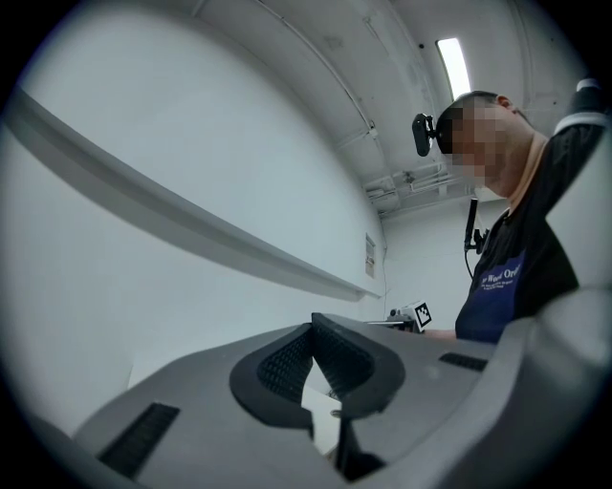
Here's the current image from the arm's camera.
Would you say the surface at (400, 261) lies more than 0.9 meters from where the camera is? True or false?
True
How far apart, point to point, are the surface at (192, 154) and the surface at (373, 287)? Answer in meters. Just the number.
2.13
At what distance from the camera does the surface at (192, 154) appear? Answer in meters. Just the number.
0.44
